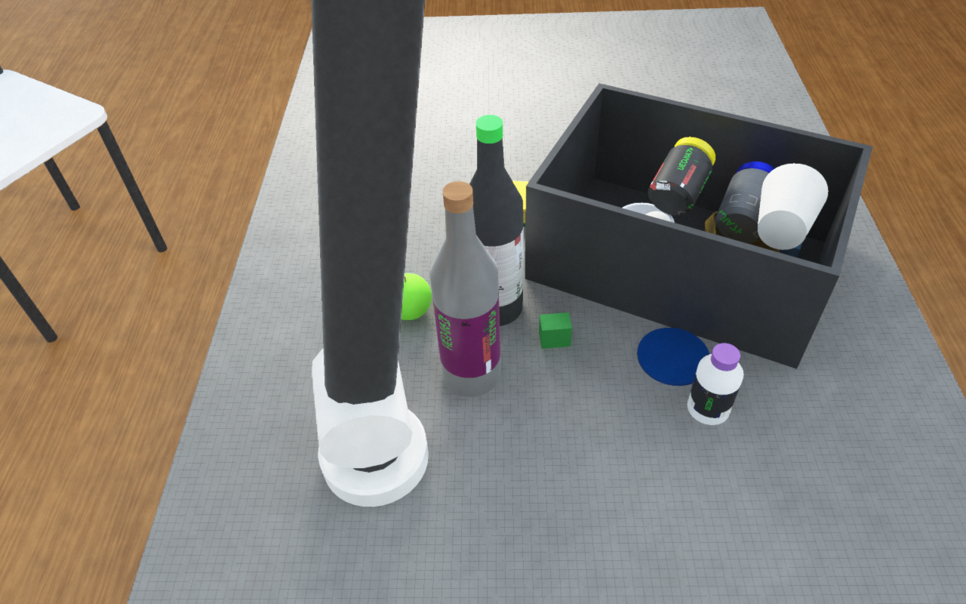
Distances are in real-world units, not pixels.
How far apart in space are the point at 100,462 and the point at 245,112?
137.9cm

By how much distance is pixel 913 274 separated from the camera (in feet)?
6.507

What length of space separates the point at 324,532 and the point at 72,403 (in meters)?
1.265

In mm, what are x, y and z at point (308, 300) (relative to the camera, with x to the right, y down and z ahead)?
(-248, -2, 1061)

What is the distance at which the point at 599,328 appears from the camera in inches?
39.70

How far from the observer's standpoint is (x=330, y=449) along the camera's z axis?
0.757 metres

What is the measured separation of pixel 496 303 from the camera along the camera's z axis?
845 mm

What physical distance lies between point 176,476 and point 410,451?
28.1cm

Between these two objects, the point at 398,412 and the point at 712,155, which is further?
the point at 712,155

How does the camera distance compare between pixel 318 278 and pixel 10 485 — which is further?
pixel 10 485

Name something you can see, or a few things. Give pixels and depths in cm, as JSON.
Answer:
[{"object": "cup", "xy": [790, 204], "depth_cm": 87.8}]

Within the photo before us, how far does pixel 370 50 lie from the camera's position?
1.554 ft

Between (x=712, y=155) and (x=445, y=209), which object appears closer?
(x=445, y=209)

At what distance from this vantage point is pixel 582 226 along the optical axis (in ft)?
3.121

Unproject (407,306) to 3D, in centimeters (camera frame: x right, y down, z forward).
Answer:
(-9.9, 0.6, 99.0)

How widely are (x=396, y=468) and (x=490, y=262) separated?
25.3 centimetres

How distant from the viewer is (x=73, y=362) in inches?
74.14

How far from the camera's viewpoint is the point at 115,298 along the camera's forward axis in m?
2.026
